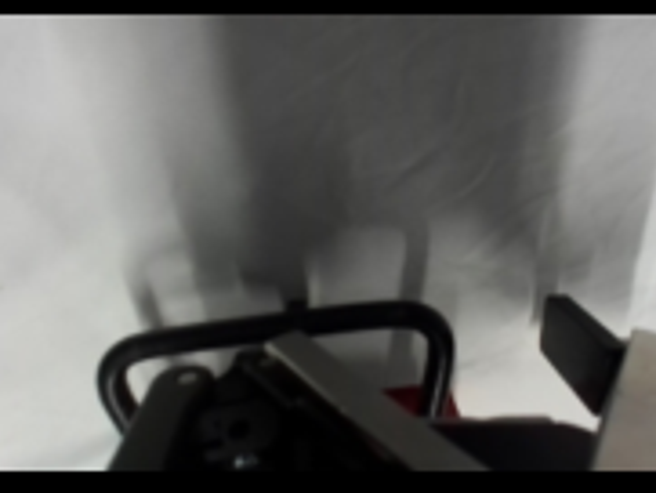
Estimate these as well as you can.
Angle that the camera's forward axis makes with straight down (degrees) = 26
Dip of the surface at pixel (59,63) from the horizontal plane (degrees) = 0
